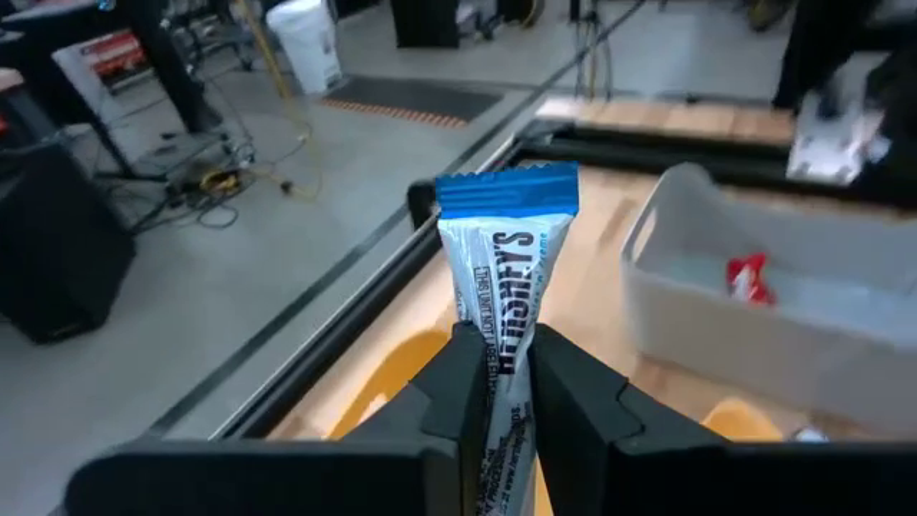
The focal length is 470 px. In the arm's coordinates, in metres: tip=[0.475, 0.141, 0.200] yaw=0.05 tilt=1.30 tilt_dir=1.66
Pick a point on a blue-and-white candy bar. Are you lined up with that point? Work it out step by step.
Blue-and-white candy bar: at (505, 273)
Where the gripper would land if lowered vertically: (505, 342)
Offset right in the picture ≈ 0.002 m
Offset up in the picture ≈ 0.001 m
Picture right, in the arm's axes = (cos(yaw), sin(yaw)) = (cos(0.05), sin(0.05)) = (0.999, 0.050)
Picture up, in the arm's axes = (-sin(yaw), cos(yaw)) = (-0.050, 0.999)
Move = offset right * picture right + offset up * picture up = 0.002 * (0.999, 0.050) + 0.001 * (-0.050, 0.999) = (0.002, 0.001) m
New position = tip + move = (0.475, 0.141) + (0.002, 0.001) = (0.477, 0.142) m
Length of the move = sqrt(0.002^2 + 0.001^2) = 0.002 m
Lined up (within 0.02 m)? 0.002 < 0.02, so yes
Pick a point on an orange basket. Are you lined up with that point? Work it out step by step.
Orange basket: at (381, 376)
Where the gripper would land if lowered vertically: (505, 342)
Offset right in the picture ≈ -0.076 m
Offset up in the picture ≈ 0.102 m, after correcting for the viewing angle (in raw pixels, the point is below the landing spot)
Picture right, in the arm's axes = (cos(yaw), sin(yaw)) = (cos(0.05), sin(0.05)) = (0.999, 0.050)
Picture up, in the arm's axes = (-sin(yaw), cos(yaw)) = (-0.050, 0.999)
Move = offset right * picture right + offset up * picture up = -0.076 * (0.999, 0.050) + 0.102 * (-0.050, 0.999) = (-0.081, 0.098) m
New position = tip + move = (0.475, 0.141) + (-0.081, 0.098) = (0.394, 0.239) m
Length of the move = sqrt((-0.081)^2 + 0.098^2) = 0.127 m
Lined up (within 0.02 m)? 0.127 >= 0.02, so no
